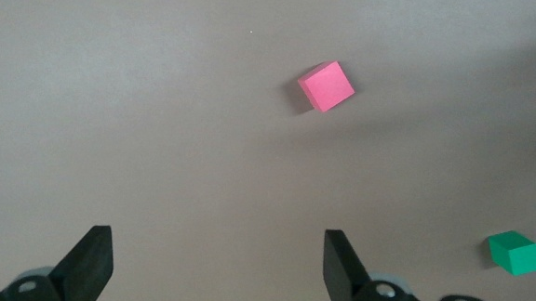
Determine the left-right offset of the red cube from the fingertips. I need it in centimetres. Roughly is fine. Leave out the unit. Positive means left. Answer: -14
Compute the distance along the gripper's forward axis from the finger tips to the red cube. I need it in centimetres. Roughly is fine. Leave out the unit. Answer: 41
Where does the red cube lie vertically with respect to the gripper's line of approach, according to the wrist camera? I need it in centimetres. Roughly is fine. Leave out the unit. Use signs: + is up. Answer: 7
